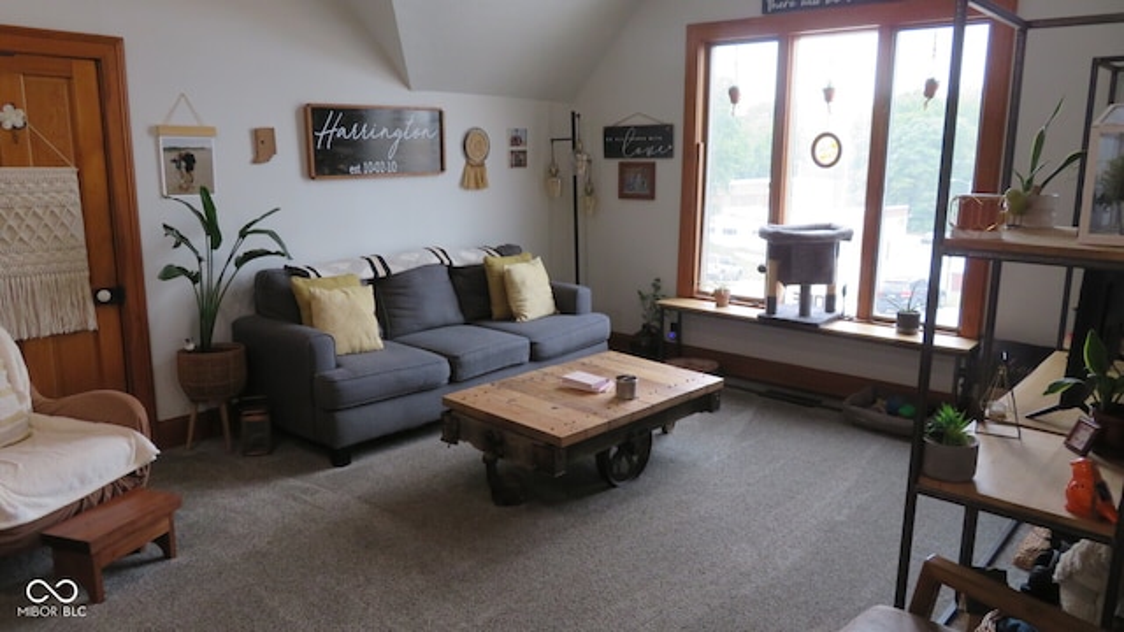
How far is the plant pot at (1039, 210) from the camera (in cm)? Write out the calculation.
Edge pixels: (1021, 215), (1055, 215)
True span ~ 8.2 cm
Apparent span = 1055 - 1021 = 34 px
Focal length ~ 810 px
Depth = focal length * true span / apparent span = 810 * 8.2 / 34 = 195.4 cm
